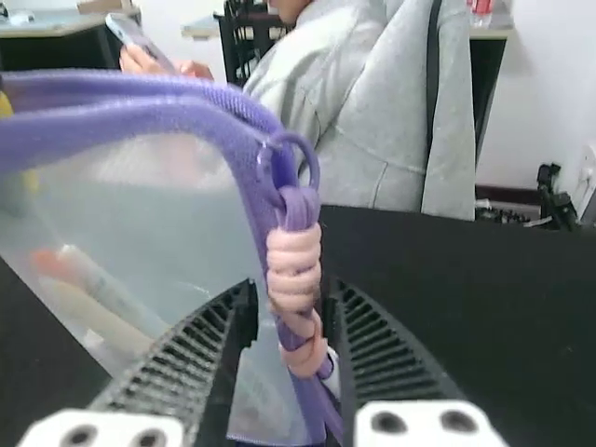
Q: I need the actual distance from the surface at (394, 308) to the surface at (560, 255), not the on-screen one.
a. 59.4cm
b. 25.3cm
c. 38.8cm
d. 16.5cm
A: d. 16.5cm
Q: How far do you reckon the surface at (345, 52) is from the surface at (441, 322)?
a. 34.1cm
b. 53.7cm
c. 84.4cm
d. 21.7cm
A: a. 34.1cm
Q: From the camera, how far is the surface at (560, 255)?
a. 37.1cm
b. 55.0cm
A: a. 37.1cm
Q: how far between the surface at (340, 229) and the surface at (51, 55)
a. 465.9cm
b. 917.5cm
c. 120.1cm
d. 236.6cm
A: d. 236.6cm
